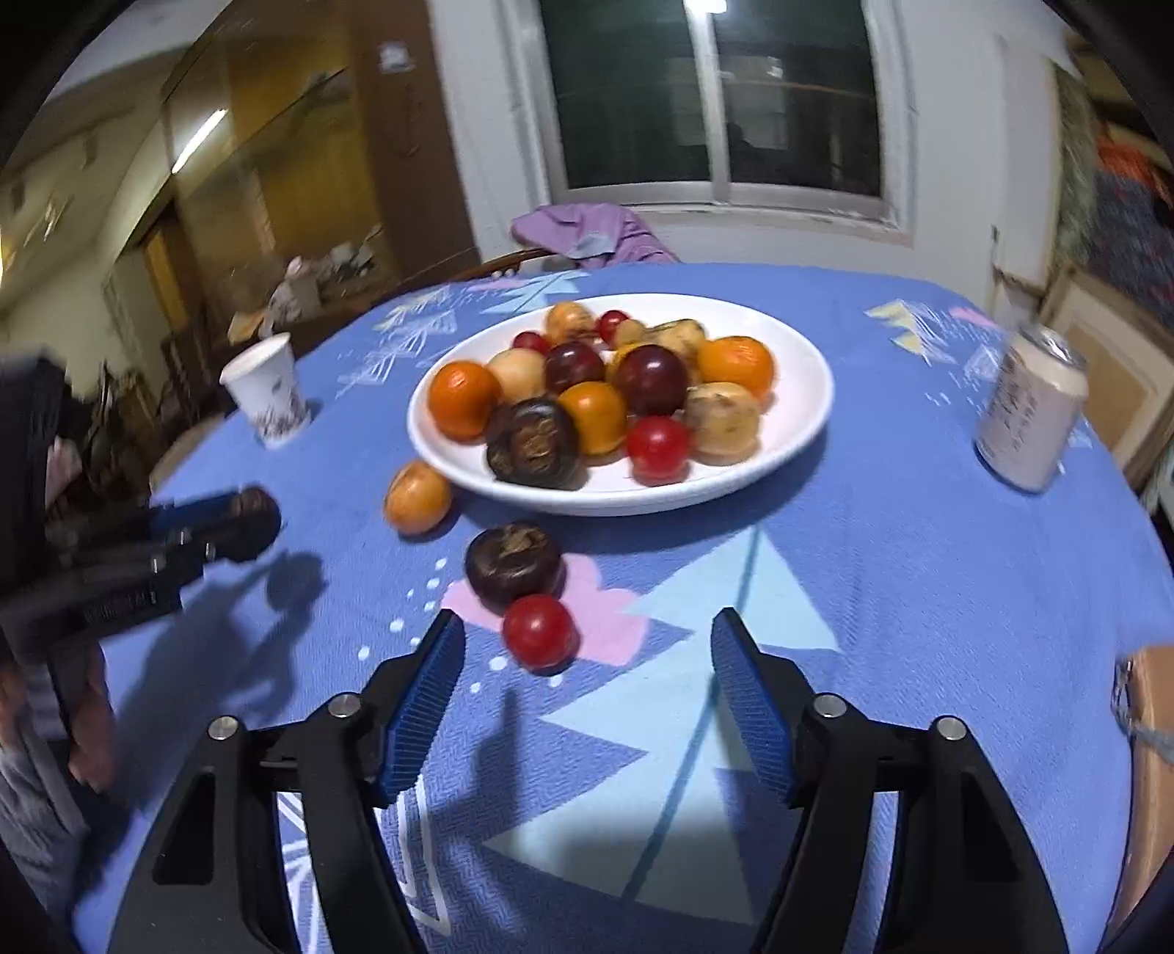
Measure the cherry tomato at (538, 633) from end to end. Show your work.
Real span ~ 2.8 cm
Edge pixels: (521, 598), (555, 666)
Apparent span = sqrt((555 - 521)**2 + (666 - 598)**2) = 76 px
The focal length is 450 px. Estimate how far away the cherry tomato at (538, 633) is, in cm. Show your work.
Distance from the camera = focal length * real span / apparent span = 450 * 2.8 / 76 = 16.6 cm
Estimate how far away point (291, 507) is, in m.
0.26
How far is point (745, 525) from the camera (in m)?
0.20
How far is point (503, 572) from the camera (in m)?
0.17
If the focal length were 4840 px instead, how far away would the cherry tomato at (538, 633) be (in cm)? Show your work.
Distance from the camera = focal length * real span / apparent span = 4840 * 2.8 / 76 = 178.3 cm
